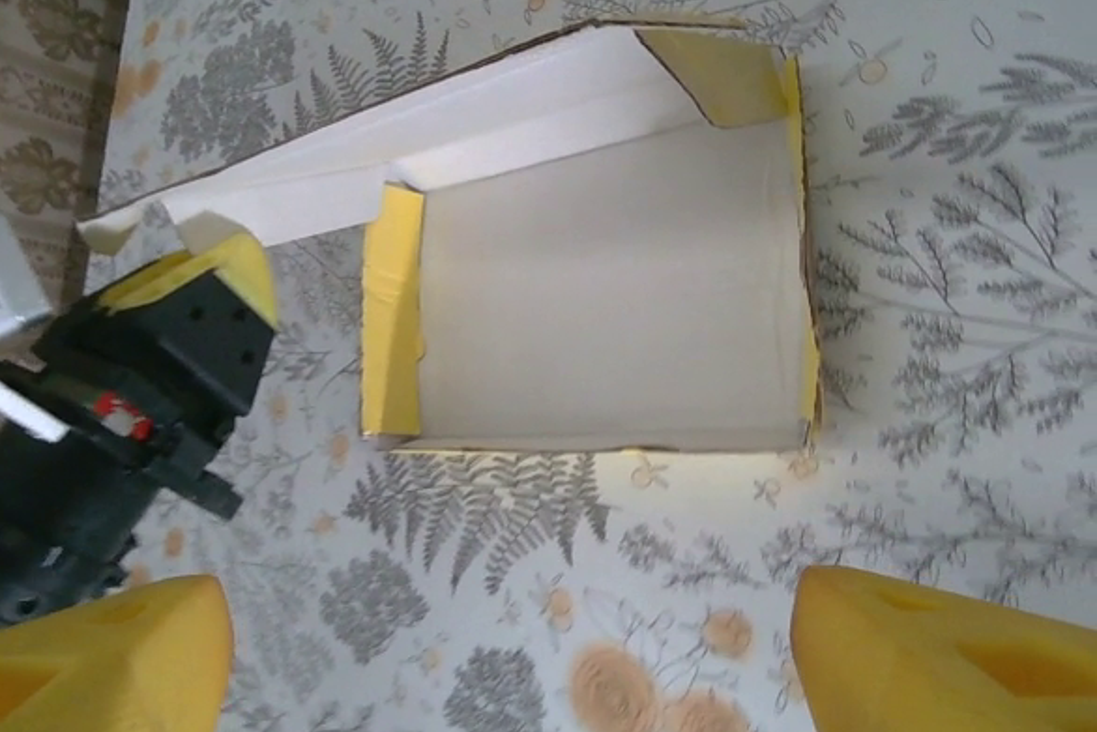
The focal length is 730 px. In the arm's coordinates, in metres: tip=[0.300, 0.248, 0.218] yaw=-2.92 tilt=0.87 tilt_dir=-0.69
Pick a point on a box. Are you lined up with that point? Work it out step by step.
Box: at (601, 302)
Spot straight below the gripper: (848, 523)
Error right in the image: about -0.091 m
Error up in the image: about 0.093 m
Image right, in the arm's axes = (cos(yaw), sin(yaw)) = (cos(-2.92), sin(-2.92)) = (-0.976, -0.220)
Image up, in the arm's axes = (-sin(yaw), cos(yaw)) = (0.220, -0.976)
Move = error right * image right + error up * image up = -0.091 * (-0.976, -0.220) + 0.093 * (0.220, -0.976) = (0.109, -0.071) m
New position = tip + move = (0.300, 0.248) + (0.109, -0.071) = (0.409, 0.177) m
Length of the move = sqrt(0.109^2 + (-0.071)^2) = 0.130 m
Lined up (within 0.02 m)? 0.130 >= 0.02, so no
